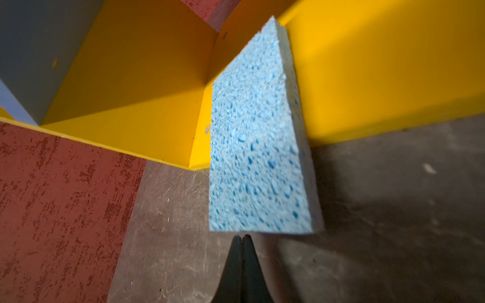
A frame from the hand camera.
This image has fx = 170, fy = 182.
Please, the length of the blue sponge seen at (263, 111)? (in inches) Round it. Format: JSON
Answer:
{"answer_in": 5}
